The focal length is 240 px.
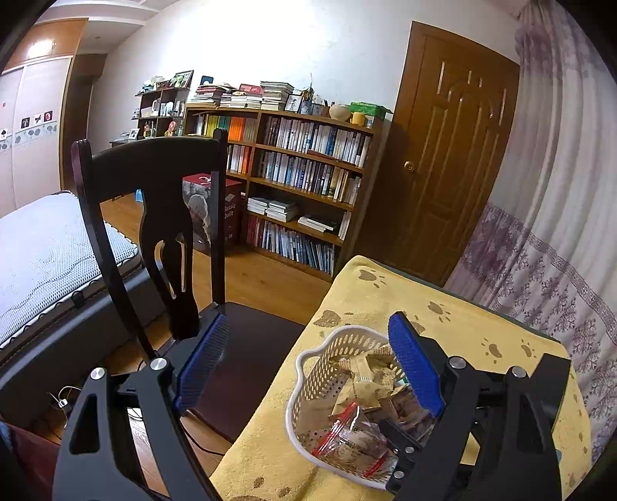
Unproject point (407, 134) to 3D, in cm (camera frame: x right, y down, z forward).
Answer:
(68.0, -79.5, 135.3)

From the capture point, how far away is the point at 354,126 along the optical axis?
4.134 feet

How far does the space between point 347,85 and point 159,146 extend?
1.499 m

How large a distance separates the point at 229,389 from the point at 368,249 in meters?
1.507

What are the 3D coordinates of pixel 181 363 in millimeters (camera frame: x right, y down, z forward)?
(-46, 41, 72)

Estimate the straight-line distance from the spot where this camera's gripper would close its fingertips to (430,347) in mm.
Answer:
70

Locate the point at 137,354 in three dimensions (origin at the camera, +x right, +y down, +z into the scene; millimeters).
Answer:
(-775, 473, 815)

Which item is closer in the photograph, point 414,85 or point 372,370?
point 372,370

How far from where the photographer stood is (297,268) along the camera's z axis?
1.817 meters

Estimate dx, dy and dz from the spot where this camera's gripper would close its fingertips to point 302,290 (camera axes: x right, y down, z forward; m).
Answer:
(-0.021, 0.223, 1.483)

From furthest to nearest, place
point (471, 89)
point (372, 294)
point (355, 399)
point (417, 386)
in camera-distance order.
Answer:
point (471, 89) → point (372, 294) → point (355, 399) → point (417, 386)

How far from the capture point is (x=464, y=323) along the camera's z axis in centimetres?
41.3

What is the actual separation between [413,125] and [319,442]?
1.694m

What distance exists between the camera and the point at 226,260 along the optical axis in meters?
1.712

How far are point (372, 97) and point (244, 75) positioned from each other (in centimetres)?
109.1

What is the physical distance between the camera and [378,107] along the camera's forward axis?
3.926 feet

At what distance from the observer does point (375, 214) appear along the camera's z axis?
1671mm

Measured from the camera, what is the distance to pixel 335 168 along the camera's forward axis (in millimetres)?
1473

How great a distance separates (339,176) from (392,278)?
1125 mm

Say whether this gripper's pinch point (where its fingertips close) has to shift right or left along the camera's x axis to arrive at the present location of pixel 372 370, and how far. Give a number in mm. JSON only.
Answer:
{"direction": "right", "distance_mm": 60}

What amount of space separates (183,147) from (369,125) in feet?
3.842

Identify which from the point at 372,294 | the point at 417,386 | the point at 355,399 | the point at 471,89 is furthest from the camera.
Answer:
the point at 471,89

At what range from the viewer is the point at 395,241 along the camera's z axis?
168.9cm

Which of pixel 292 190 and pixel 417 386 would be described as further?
pixel 292 190

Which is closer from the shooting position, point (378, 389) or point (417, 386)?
point (417, 386)

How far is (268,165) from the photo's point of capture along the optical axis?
1.642 m

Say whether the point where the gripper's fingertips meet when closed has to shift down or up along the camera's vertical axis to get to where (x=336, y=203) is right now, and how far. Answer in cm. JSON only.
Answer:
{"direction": "up", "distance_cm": 35.4}
